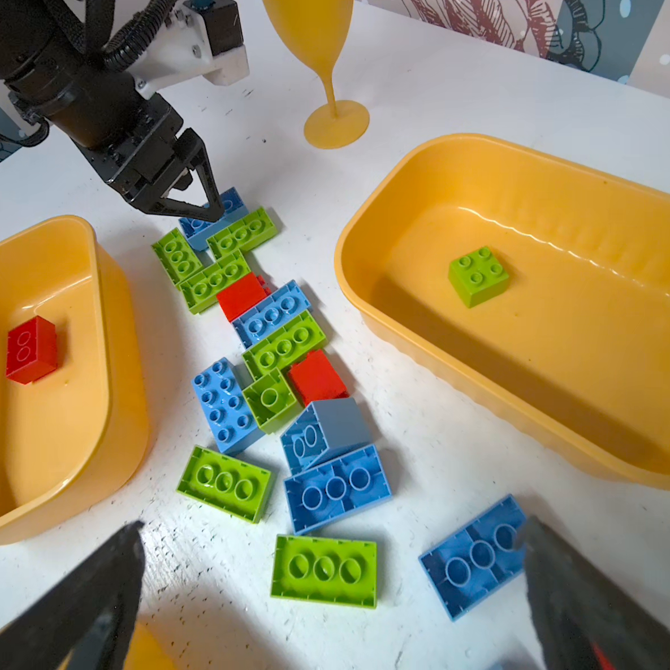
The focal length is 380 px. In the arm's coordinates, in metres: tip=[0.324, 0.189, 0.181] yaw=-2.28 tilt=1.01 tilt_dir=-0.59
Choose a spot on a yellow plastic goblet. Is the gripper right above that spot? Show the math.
Yellow plastic goblet: at (335, 125)
Going straight down, the gripper lands at: (383, 555)
Error right in the picture ≈ -0.024 m
Error up in the picture ≈ 0.390 m
Picture right, in the arm's axes = (cos(yaw), sin(yaw)) = (cos(-2.28), sin(-2.28)) = (-0.651, -0.759)
Picture up, in the arm's axes = (-sin(yaw), cos(yaw)) = (0.759, -0.651)
Move = error right × picture right + error up × picture up = -0.024 × (-0.651, -0.759) + 0.390 × (0.759, -0.651) = (0.312, -0.236) m
Target = tip + move = (0.324, 0.189) + (0.312, -0.236) = (0.636, -0.047) m
Distance to move = √(0.312² + (-0.236)²) = 0.391 m
Lined up (within 0.02 m)? 0.391 ≥ 0.02, so no
